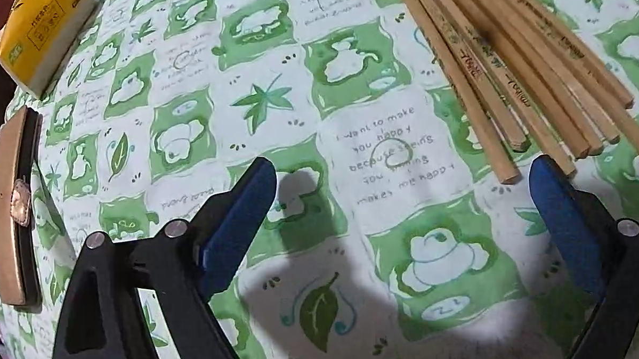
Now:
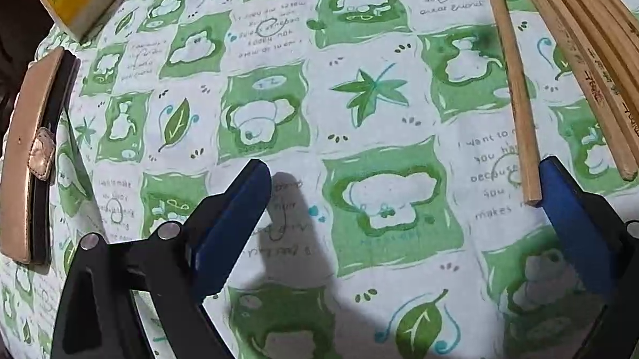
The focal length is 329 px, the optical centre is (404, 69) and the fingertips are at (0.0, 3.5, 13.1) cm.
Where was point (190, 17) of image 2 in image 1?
[124, 61]
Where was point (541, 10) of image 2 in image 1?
out of view
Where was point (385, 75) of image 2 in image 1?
[273, 86]
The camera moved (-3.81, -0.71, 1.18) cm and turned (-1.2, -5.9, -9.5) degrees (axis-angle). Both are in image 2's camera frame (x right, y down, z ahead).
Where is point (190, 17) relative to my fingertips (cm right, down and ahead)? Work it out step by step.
In image 1: (124, 61)
Lens distortion: too large to triangulate
Depth by eye ≈ 17.3 cm
Right of the camera ≈ -13.5 cm
Down from the camera ≈ -3.3 cm
Offset = (right, down, depth) - fingertips = (-13.5, -3.3, 17.3) - (0.0, 3.5, 13.1) = (-13.5, -6.8, 4.2) cm
Would the fingertips close on that exact spot? no
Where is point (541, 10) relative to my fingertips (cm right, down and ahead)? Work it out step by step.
In image 1: out of view, so can't triangulate
Depth by eye ≈ 15.4 cm
Right of the camera ≈ 6.9 cm
Down from the camera ≈ -3.0 cm
Offset = (right, down, depth) - fingertips = (6.9, -3.0, 15.4) - (0.0, 3.5, 13.1) = (6.9, -6.5, 2.3) cm
Would the fingertips close on that exact spot? no
